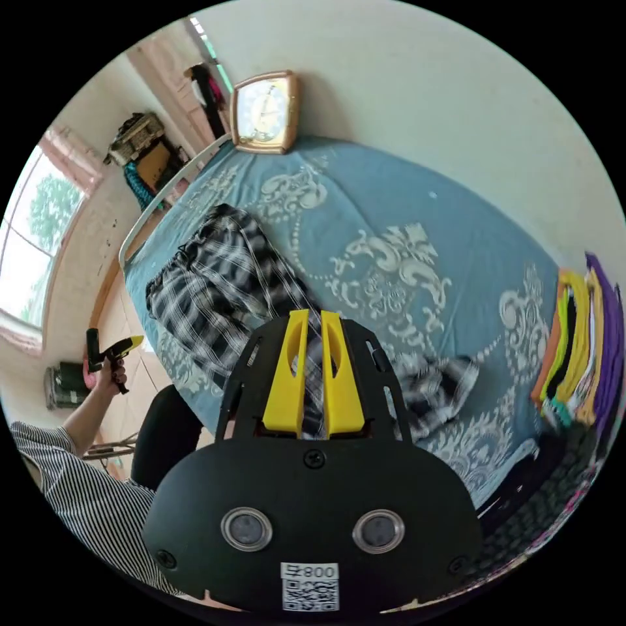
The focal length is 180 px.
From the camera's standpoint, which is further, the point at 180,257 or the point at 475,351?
the point at 180,257

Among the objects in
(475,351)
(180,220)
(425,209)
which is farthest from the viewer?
(180,220)

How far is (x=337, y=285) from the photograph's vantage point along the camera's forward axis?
15.71 inches

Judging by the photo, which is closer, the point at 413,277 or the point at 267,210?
the point at 413,277

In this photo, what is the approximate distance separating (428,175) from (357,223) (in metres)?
0.349

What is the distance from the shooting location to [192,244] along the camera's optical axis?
1.687ft

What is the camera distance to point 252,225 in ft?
1.570

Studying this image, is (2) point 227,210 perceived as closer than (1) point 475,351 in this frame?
No

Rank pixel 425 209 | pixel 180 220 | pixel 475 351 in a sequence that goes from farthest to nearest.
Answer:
pixel 180 220 > pixel 425 209 > pixel 475 351

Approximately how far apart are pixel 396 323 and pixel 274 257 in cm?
33.0

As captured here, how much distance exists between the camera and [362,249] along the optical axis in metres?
0.409

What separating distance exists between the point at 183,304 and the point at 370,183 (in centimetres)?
67.2

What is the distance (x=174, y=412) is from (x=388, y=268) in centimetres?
68.2

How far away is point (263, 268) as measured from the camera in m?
0.441

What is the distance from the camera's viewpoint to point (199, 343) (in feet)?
1.408

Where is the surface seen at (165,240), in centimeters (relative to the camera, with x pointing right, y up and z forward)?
(-64.7, 34.0, 58.4)

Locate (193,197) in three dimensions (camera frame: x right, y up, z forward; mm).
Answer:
(-562, 563, 619)

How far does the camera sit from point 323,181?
0.486 metres

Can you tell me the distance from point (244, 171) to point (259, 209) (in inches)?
11.91

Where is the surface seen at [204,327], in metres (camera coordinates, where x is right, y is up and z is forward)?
(-0.296, -0.019, 0.434)

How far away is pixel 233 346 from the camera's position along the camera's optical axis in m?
0.411

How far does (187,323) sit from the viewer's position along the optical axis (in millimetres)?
450

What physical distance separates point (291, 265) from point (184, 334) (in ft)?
1.193
